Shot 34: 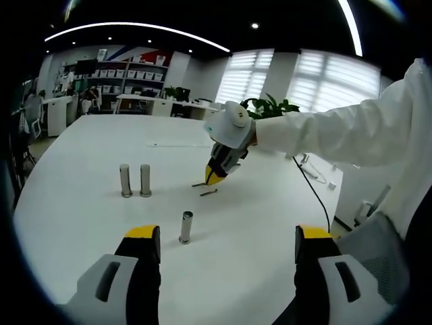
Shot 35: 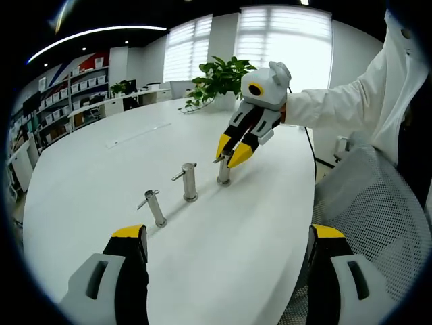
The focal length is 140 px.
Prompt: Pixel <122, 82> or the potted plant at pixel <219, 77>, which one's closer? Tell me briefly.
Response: Looks like the potted plant at pixel <219, 77>.

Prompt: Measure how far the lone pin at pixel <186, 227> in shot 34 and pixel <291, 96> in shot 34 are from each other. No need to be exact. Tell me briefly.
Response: That's roughly 2892 millimetres.

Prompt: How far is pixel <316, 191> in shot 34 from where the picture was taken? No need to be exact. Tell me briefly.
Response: 548 millimetres from the camera.

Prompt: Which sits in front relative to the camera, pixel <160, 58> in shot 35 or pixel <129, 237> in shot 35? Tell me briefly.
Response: Pixel <129, 237> in shot 35 is nearer.

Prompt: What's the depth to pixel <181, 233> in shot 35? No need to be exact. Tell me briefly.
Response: Estimated at 183 millimetres.

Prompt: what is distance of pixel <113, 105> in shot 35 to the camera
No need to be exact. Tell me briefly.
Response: Looks like 1864 millimetres.

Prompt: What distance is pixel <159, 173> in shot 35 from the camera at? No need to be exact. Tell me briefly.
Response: Somewhere near 286 millimetres.

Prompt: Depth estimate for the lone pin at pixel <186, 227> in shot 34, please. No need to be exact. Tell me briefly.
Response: I'd estimate 183 millimetres.

